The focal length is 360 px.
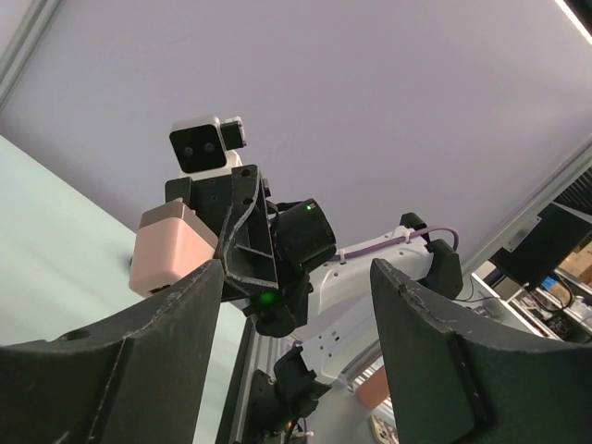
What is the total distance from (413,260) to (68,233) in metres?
0.590

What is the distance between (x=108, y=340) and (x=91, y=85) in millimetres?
834

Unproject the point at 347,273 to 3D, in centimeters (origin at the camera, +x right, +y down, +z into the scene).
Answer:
(5.7, 5.8, 42.9)

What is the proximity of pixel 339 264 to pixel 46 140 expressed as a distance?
71.7 centimetres

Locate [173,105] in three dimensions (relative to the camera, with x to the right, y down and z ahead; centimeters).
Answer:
(-26.4, -25.0, 75.5)

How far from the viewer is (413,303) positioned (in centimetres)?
9.5

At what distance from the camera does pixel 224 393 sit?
0.610 meters

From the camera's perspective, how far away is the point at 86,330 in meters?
0.079

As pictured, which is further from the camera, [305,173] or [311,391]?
[305,173]

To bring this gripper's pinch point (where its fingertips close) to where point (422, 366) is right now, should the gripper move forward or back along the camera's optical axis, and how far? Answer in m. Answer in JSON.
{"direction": "back", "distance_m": 0.064}

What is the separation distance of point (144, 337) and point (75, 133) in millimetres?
852

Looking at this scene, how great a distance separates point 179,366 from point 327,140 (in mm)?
734

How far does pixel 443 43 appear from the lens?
2.400 feet

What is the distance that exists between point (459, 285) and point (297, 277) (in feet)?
0.808

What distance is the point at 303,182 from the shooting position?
81.7 cm

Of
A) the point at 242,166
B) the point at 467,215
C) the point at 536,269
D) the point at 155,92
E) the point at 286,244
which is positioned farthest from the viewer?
the point at 536,269

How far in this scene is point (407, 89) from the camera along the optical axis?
29.86 inches

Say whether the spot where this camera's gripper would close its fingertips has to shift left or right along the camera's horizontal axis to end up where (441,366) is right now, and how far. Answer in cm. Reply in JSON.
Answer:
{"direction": "right", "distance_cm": 3.1}

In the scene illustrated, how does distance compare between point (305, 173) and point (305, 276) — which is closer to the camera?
point (305, 276)

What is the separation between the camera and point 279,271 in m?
0.367

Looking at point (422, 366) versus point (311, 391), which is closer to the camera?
point (422, 366)

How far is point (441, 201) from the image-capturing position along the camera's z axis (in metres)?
0.841

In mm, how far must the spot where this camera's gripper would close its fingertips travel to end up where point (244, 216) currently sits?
112

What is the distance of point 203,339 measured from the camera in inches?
4.66

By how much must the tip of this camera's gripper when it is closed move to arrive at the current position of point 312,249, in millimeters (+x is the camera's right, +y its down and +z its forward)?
(15, 6, 208)

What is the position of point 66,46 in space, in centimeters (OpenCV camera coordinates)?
(-46.4, -35.5, 71.3)

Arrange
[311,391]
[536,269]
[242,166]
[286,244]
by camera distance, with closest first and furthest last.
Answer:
[242,166], [286,244], [311,391], [536,269]
